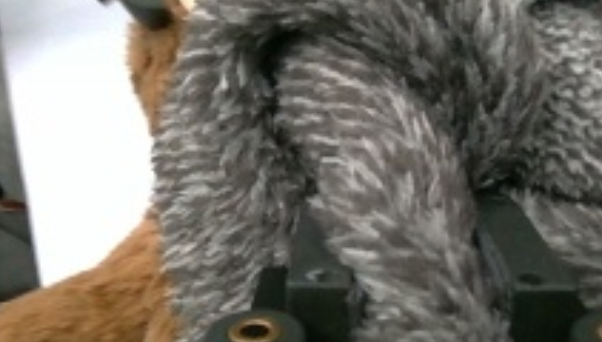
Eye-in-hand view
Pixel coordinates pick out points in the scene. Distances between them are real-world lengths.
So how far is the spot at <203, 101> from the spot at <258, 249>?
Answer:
about 1 inch
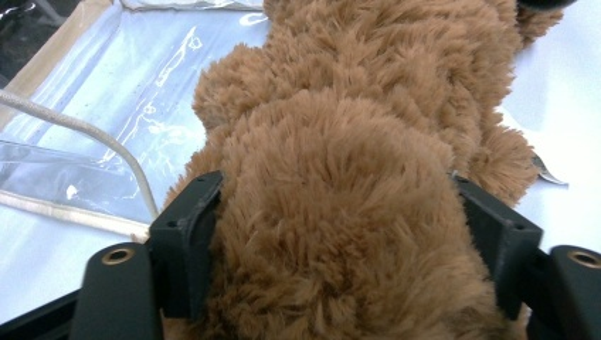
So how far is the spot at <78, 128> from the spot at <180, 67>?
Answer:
about 4 inches
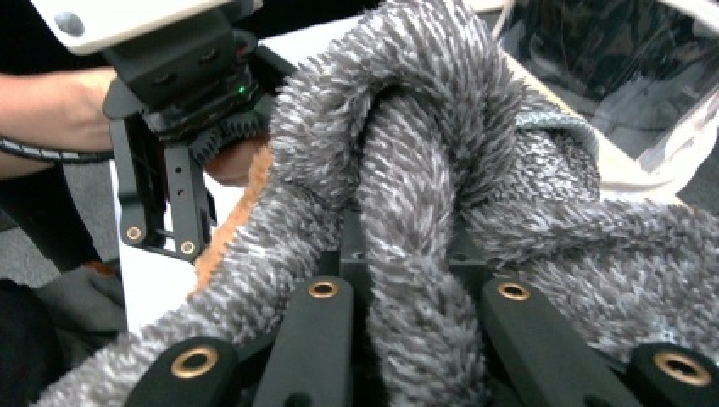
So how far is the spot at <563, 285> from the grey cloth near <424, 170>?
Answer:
about 2 inches
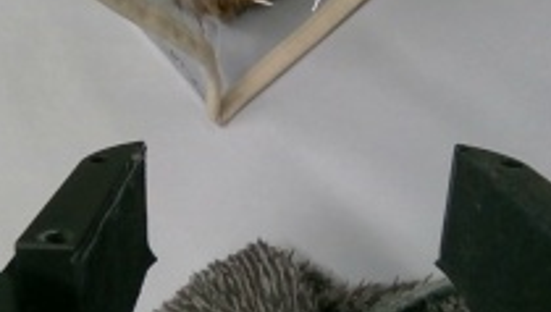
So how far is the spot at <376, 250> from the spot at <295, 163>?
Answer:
about 2 inches
